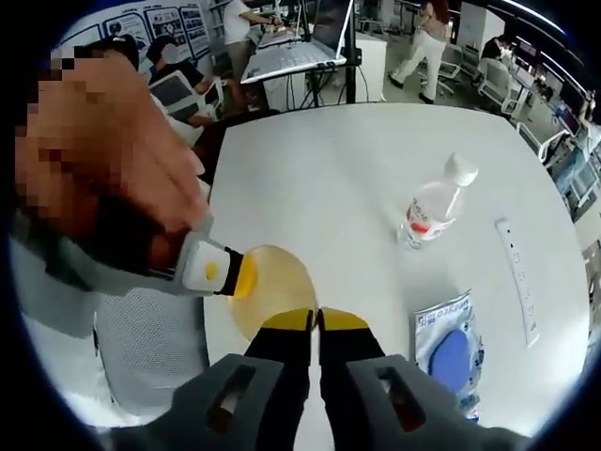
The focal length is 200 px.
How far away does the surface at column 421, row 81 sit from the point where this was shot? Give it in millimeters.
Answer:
The surface at column 421, row 81 sits about 2322 millimeters away.
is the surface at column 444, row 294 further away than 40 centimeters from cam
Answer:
no
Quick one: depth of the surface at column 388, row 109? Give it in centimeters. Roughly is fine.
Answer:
49 centimeters or so.
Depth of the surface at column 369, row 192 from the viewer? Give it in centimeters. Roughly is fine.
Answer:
It's about 34 centimeters away.
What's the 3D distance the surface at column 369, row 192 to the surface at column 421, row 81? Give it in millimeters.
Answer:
~3430 millimeters
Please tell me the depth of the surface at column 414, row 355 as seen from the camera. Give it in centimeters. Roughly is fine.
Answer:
I'd estimate 20 centimeters.
